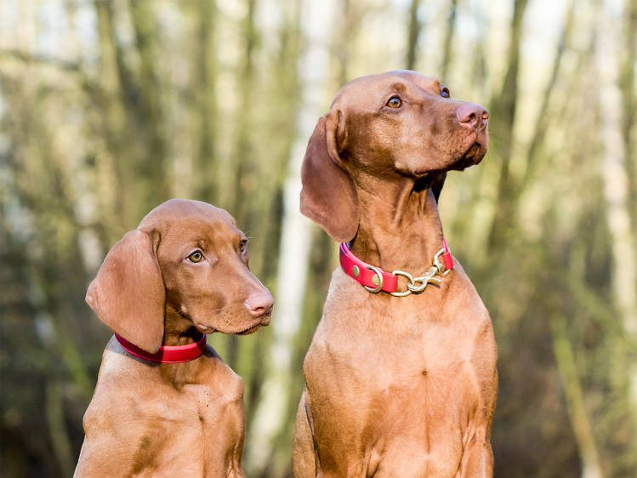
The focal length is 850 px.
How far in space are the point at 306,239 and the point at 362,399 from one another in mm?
8266

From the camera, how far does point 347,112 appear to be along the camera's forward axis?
4.68m

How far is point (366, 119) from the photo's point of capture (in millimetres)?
4609

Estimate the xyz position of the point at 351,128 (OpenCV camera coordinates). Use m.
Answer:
(0.18, -0.61, 4.66)

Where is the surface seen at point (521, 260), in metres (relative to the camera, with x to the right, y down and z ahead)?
(2.94, 0.31, 12.31)

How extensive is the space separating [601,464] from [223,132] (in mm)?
8197

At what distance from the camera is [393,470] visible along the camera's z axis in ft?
14.0

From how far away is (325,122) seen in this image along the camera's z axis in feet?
15.4

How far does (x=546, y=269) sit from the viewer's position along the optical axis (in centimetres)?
1214

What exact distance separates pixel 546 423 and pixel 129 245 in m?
11.7

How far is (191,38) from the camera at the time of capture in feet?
46.5

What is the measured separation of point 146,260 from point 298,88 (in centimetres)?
847

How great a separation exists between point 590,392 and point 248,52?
24.9 feet

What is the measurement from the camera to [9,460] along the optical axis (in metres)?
15.1

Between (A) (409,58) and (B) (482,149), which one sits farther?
(A) (409,58)

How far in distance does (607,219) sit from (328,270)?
18.8 feet

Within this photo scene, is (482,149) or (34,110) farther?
(34,110)

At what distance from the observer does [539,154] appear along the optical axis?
13.1 meters

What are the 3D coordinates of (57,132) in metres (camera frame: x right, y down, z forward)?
(-4.20, -1.72, 13.73)

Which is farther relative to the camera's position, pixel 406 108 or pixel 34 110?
pixel 34 110

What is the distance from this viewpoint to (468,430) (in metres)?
4.33
